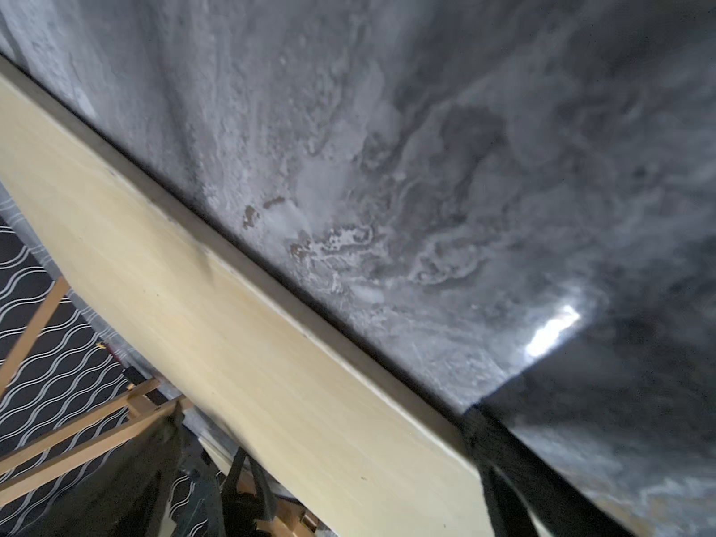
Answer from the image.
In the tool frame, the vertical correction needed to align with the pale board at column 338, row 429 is 3.0 cm down.
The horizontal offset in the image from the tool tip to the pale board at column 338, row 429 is 0.3 cm right.
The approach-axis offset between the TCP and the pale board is 2.3 cm.
